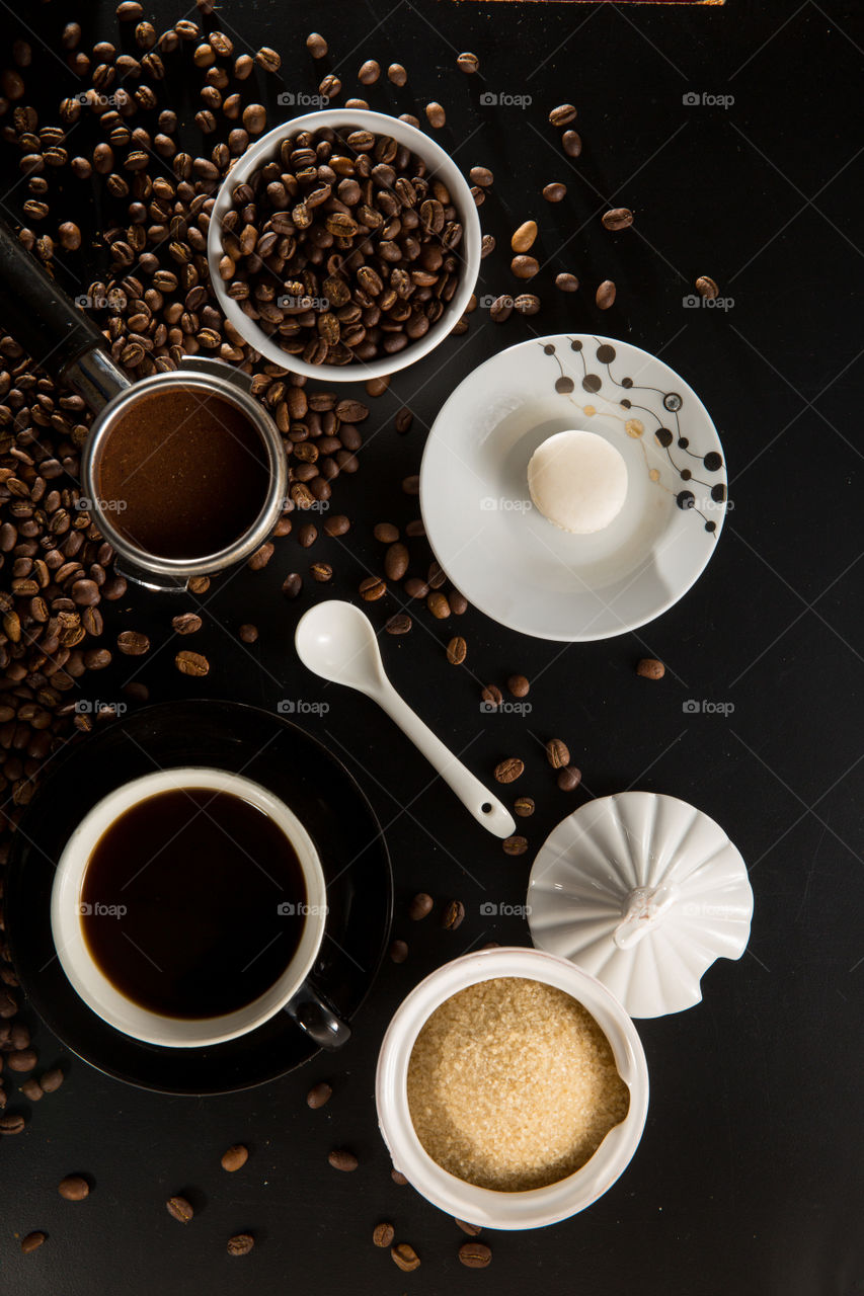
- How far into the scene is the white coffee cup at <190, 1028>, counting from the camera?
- 0.375 metres
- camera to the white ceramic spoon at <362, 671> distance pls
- 0.424 metres
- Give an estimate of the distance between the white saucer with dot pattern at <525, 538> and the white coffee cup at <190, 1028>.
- 0.206 metres
